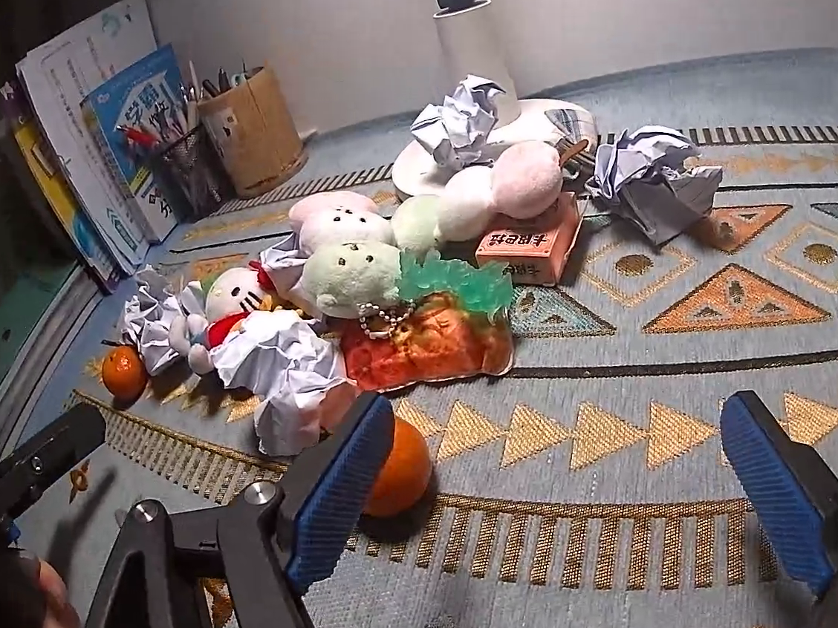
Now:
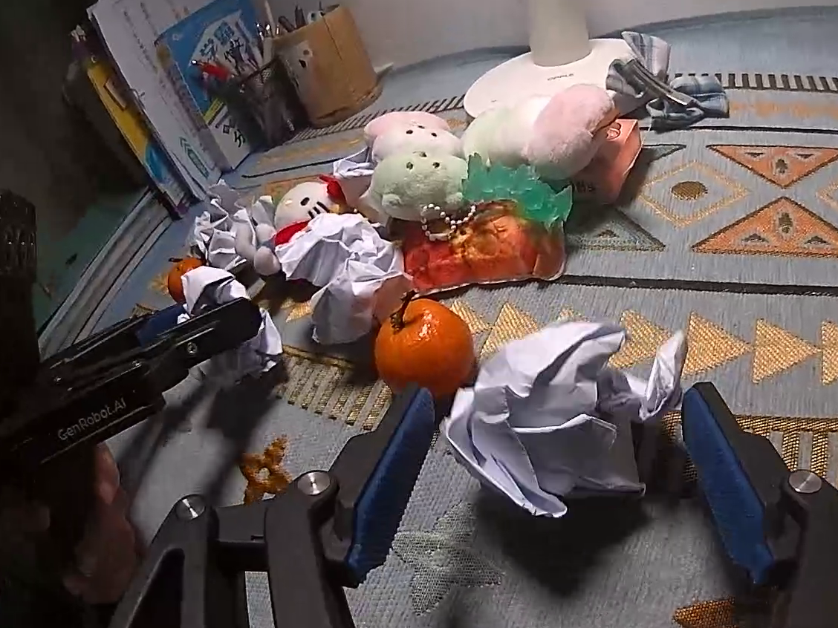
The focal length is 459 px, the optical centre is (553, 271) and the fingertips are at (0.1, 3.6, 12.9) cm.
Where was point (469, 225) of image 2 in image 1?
[409, 321]
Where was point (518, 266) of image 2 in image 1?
[465, 362]
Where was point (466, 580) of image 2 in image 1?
out of view
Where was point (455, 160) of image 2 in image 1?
[388, 250]
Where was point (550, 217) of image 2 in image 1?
[493, 308]
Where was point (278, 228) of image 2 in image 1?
[210, 320]
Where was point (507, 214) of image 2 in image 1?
[448, 306]
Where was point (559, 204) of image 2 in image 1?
[499, 293]
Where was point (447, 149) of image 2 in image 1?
[378, 236]
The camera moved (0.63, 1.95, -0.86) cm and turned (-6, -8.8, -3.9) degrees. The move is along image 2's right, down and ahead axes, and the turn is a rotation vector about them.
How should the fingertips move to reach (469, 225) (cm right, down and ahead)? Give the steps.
In image 1: (409, 321)
Lens distortion: small
Corrected for the turn = (409, 321) rotated by (6, 8.8, 3.9) degrees = (483, 265)
Disparity in y = 265 − 225 = 40 px
Pixels from centre = 265 − 271 = -6 px
Depth = (focal length × move down − pixels from centre × move ahead) ÷ disparity = (459 × 1.95 − (-6) × (-0.86)) ÷ 40 = (895.05 − 5.16) ÷ 40 = 889.89 ÷ 40 = 22.2 cm
Right of the camera = (x − centre x) × depth ÷ focal length = (469 − 553) × 22.2 ÷ 459 = -4.1 cm
Down from the camera = (y − centre y) × depth ÷ focal length = (225 − 271) × 22.2 ÷ 459 = -2.2 cm
Offset = (right, down, depth) − fingertips = (-4.1, -2.2, 22.2) − (0.1, 3.6, 12.9) = (-4.2, -5.8, 9.3) cm
Between the fingers? no
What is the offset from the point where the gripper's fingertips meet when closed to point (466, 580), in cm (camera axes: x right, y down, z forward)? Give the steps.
In image 1: out of view, so can't triangulate
Depth ≈ 12.3 cm
Right of the camera ≈ -2.9 cm
Down from the camera ≈ 10.1 cm
Offset = (right, down, depth) − fingertips = (-2.9, 10.1, 12.3) − (0.1, 3.6, 12.9) = (-3.0, 6.5, -0.6) cm
Between the fingers? no
